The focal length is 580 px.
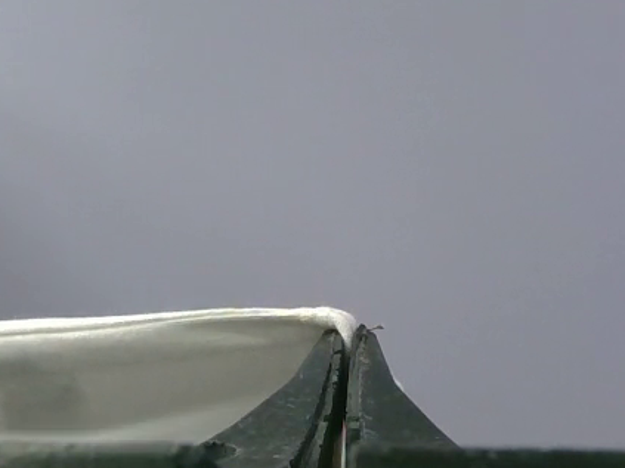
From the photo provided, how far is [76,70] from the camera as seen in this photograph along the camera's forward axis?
0.893 meters

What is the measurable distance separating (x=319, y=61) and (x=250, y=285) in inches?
13.46

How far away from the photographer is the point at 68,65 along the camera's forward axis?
2.937 ft

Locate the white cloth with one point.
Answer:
(110, 365)

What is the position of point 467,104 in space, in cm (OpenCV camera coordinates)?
(19.6, -16.4, 72.8)

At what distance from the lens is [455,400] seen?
0.833m

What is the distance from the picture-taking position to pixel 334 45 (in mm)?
764

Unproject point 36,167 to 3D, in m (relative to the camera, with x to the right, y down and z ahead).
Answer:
(-0.430, -0.102, 0.961)

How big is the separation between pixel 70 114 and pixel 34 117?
64 mm

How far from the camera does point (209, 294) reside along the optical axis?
92.1 centimetres

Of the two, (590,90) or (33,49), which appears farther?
(33,49)

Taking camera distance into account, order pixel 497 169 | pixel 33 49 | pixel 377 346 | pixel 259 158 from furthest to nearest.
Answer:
pixel 33 49 > pixel 259 158 > pixel 497 169 > pixel 377 346

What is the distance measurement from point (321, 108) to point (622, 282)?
459 mm

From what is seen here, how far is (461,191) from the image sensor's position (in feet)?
2.484

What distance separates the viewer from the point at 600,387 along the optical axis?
76.0 cm

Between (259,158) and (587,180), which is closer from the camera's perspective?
(587,180)

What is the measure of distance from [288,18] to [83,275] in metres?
0.533

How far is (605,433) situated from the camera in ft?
2.535
